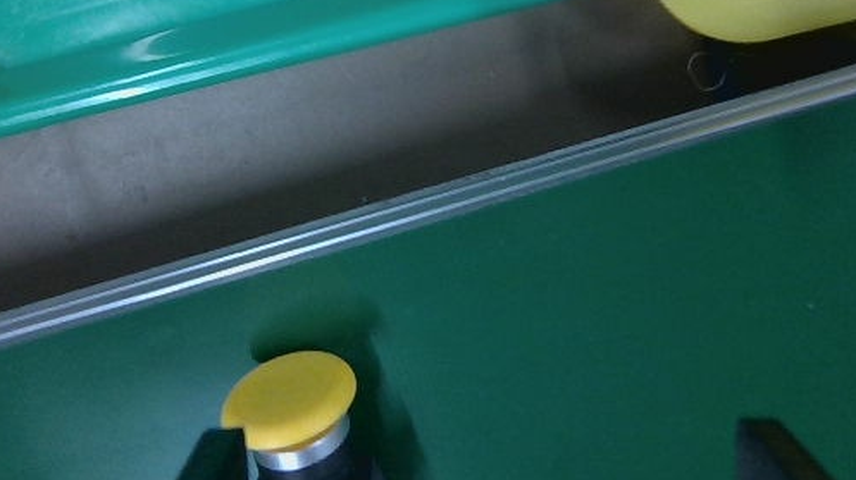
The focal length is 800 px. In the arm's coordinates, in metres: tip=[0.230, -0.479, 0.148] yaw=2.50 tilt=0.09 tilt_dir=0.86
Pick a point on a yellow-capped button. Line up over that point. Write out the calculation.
Yellow-capped button: pixel (291, 401)
Spot straight below the gripper: (468, 294)
Error right in the image ~ -0.051 m
Error up in the image ~ -0.023 m
Image right, in the arm's axes = (cos(yaw), sin(yaw)) = (cos(2.50), sin(2.50)) = (-0.801, 0.598)
Image up, in the arm's axes = (-sin(yaw), cos(yaw)) = (-0.598, -0.801)
Move = error right * image right + error up * image up = -0.051 * (-0.801, 0.598) + (-0.023) * (-0.598, -0.801) = (0.055, -0.012) m
Target = tip + move = (0.230, -0.479) + (0.055, -0.012) = (0.285, -0.491) m
Distance to move = sqrt(0.055**2 + (-0.012)**2) = 0.056 m
Lined up to begin with (within 0.02 m)? 0.056 >= 0.02, so no
